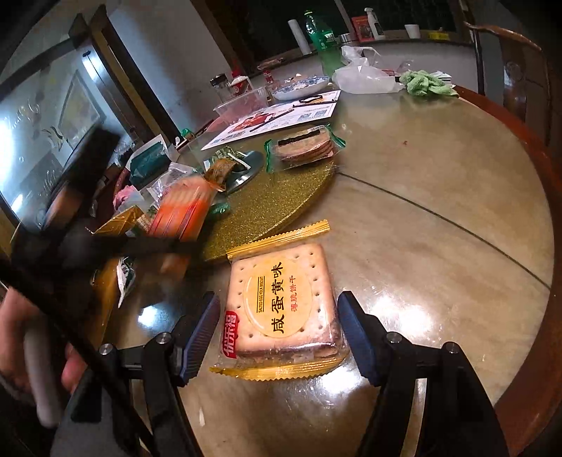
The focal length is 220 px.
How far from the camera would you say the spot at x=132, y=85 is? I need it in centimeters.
117 cm
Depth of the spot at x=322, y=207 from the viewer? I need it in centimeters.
22 cm
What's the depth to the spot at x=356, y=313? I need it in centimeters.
9 cm
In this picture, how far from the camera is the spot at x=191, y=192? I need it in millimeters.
225 mm
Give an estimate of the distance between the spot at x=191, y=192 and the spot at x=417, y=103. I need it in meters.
0.43 m
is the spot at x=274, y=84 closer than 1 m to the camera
yep
